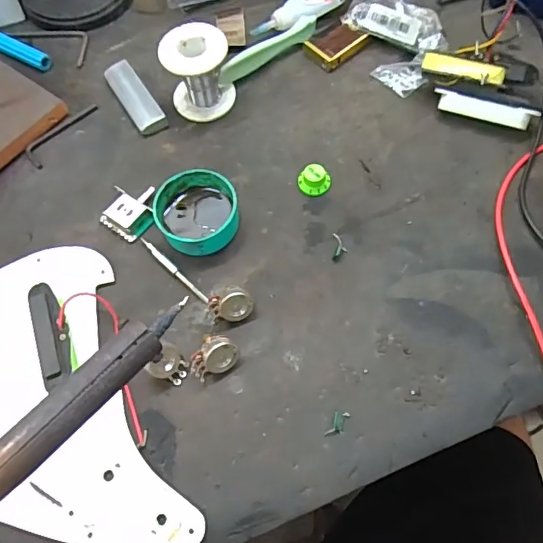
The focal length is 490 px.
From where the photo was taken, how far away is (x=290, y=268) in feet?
1.19

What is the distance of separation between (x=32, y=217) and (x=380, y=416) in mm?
307

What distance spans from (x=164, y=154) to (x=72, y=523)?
0.28 meters

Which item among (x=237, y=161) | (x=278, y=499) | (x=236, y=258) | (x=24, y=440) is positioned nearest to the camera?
(x=24, y=440)

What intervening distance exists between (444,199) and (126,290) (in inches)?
9.92

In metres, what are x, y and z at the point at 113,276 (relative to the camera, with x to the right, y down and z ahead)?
(-0.118, 0.004, 0.366)

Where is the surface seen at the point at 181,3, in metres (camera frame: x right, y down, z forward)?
(-0.087, -0.259, 0.474)

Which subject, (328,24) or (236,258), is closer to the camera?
(236,258)

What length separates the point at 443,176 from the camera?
38.8 cm

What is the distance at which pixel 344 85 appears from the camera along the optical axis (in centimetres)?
43.2

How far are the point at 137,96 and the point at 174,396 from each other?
10.28 inches

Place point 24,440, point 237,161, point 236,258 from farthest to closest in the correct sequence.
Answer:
point 237,161 > point 236,258 > point 24,440

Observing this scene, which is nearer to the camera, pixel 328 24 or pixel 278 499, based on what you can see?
pixel 278 499

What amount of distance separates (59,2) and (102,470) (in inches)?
16.81

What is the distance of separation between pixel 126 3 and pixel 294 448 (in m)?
0.45

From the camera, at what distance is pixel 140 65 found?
1.487ft

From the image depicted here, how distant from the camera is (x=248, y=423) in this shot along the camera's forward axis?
318 millimetres

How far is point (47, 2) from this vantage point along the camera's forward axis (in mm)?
474

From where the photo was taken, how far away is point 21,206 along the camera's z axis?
0.40 m

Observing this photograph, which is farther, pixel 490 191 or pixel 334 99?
pixel 334 99

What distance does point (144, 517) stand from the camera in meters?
0.29

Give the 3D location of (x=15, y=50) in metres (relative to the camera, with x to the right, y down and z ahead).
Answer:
(-0.239, -0.206, 0.458)

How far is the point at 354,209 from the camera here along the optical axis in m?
0.38
